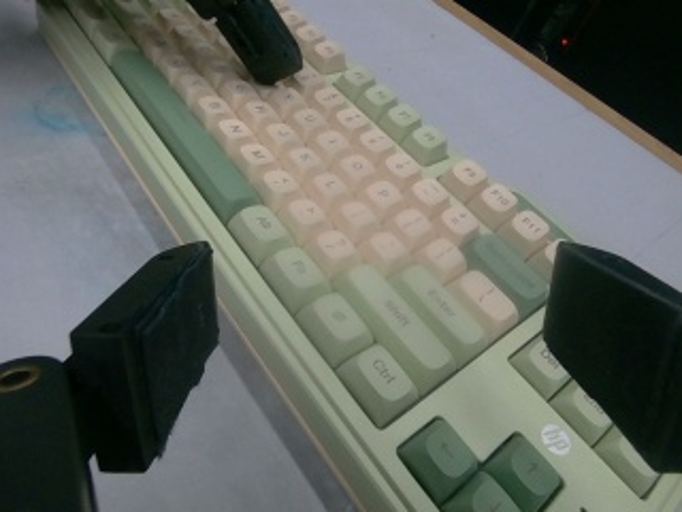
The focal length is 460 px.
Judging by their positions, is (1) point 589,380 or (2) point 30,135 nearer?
(1) point 589,380

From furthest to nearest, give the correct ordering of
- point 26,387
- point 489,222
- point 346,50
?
point 346,50 → point 489,222 → point 26,387

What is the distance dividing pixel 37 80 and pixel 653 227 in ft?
1.25

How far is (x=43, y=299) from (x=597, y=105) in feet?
1.70

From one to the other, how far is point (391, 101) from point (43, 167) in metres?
0.17

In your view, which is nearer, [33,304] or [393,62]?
[33,304]

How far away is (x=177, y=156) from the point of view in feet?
0.64

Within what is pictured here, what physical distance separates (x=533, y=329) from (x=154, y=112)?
18.4cm

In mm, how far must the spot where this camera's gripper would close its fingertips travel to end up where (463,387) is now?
65

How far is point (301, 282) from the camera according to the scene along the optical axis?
0.526 feet

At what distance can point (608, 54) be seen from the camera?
159.9cm

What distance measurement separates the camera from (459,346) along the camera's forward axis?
160mm

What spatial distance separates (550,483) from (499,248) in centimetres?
8.9

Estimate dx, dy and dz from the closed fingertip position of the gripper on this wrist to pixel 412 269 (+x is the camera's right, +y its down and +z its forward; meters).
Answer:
(0.018, -0.001, 0.064)

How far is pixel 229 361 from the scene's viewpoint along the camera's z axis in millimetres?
165

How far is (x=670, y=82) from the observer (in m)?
1.43

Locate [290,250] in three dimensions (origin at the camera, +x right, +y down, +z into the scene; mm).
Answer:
(-18, -2, 169)

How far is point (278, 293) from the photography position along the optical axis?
16.4 centimetres

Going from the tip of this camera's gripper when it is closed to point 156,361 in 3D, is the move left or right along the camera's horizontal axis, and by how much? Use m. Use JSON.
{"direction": "left", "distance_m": 0.038}

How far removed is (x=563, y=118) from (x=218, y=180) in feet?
1.06

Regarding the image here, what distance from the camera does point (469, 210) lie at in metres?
0.21

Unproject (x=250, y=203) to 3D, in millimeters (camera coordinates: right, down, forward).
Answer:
(-36, -21, 183)

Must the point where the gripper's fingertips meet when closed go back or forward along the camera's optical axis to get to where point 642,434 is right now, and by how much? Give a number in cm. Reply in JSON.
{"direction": "back", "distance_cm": 3.9}

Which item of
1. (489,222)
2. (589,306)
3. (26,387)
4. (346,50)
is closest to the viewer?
(26,387)

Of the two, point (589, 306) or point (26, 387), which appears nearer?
point (26, 387)

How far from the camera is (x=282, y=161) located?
0.21m

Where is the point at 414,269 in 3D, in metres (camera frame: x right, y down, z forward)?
(0.028, 0.005, 0.177)
